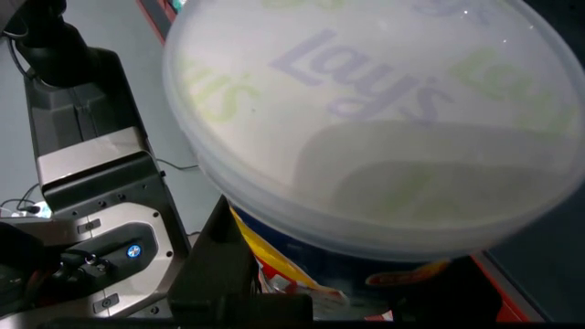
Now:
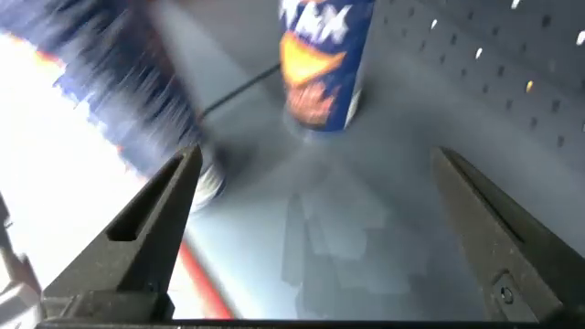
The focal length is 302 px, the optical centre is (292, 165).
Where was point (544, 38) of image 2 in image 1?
out of view
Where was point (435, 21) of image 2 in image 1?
out of view
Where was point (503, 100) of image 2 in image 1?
out of view
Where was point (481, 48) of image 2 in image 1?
out of view
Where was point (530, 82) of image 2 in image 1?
out of view
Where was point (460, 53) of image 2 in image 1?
out of view
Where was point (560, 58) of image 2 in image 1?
out of view
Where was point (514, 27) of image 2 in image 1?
out of view
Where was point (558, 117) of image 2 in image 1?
out of view
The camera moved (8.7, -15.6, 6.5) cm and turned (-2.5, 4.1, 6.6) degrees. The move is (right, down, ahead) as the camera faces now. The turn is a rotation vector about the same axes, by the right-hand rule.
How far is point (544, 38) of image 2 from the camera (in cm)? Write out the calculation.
In image 1: out of view, so can't triangulate
Depth by eye ≈ 22.8 cm
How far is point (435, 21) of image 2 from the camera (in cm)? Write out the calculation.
In image 1: out of view, so can't triangulate
Depth by eye ≈ 28.3 cm
